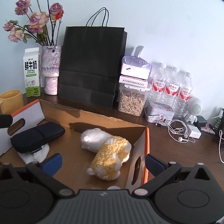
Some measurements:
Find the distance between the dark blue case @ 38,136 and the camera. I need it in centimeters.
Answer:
approx. 25.3 centimeters
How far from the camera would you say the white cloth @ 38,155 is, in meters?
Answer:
approx. 0.231 meters
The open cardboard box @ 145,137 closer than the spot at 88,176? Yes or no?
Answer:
no
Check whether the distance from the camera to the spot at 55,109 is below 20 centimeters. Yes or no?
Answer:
no
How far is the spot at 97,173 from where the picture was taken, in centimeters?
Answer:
approx. 20.8 centimeters
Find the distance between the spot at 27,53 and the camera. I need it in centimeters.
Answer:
approx. 43.2 centimeters
